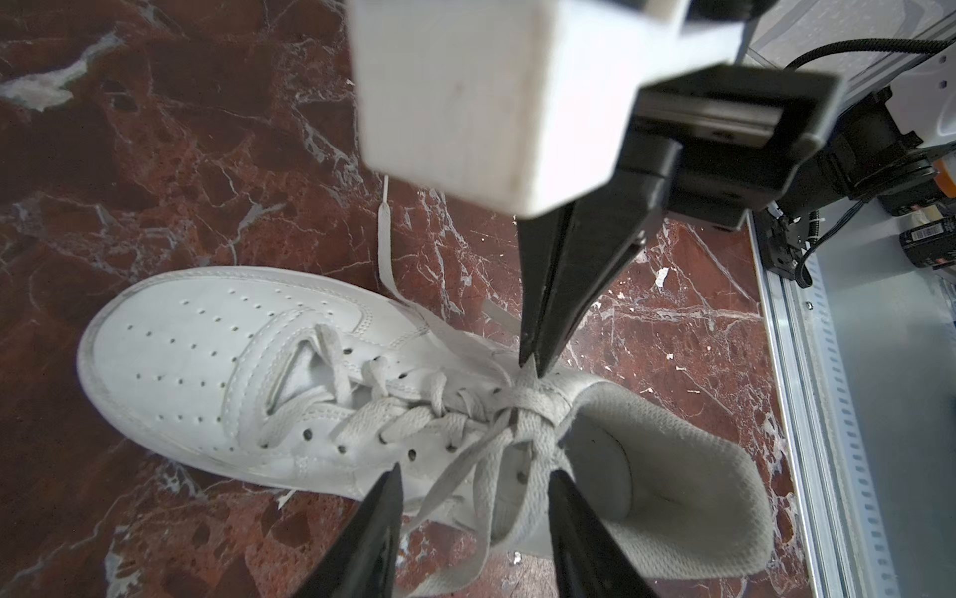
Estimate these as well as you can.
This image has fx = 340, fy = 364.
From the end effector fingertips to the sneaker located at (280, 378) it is 84 mm.
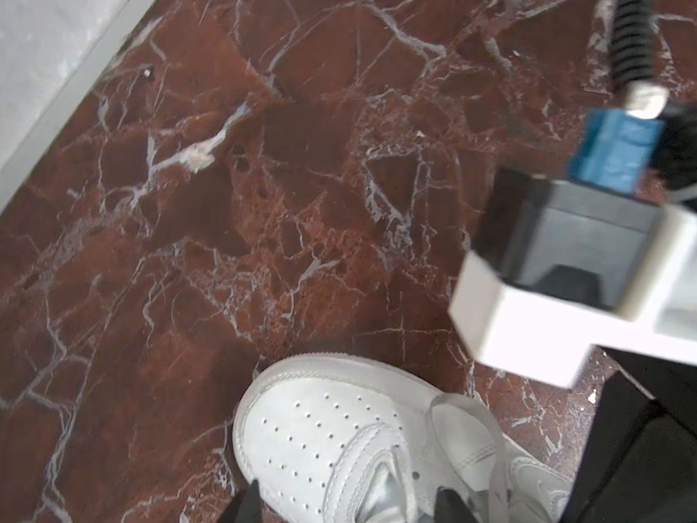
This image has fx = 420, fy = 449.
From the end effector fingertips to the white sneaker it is 112 mm.
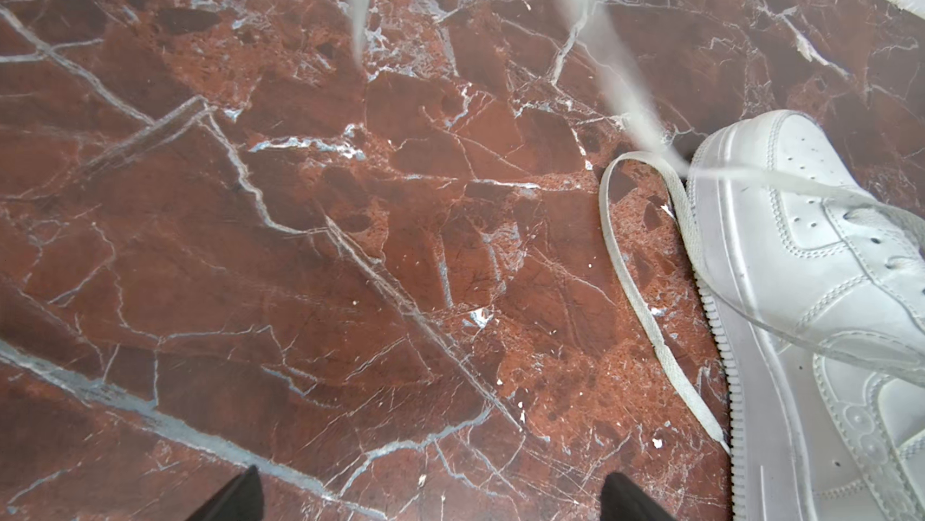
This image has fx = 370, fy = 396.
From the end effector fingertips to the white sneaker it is 203 mm.
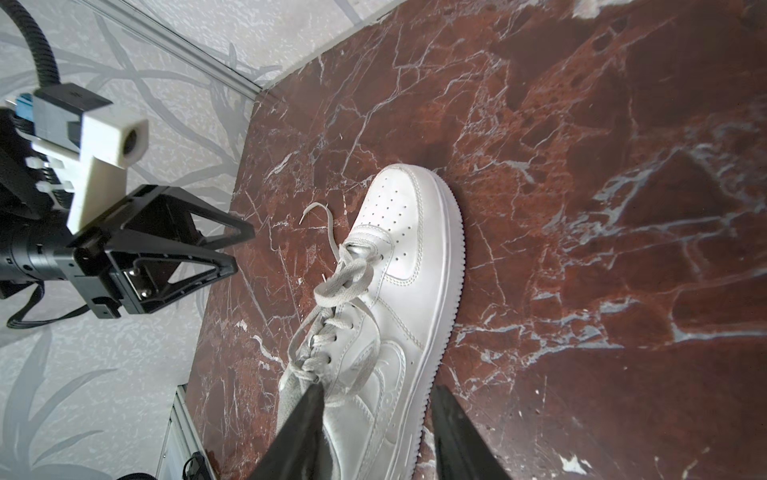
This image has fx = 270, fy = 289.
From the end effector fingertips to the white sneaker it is 105 mm.
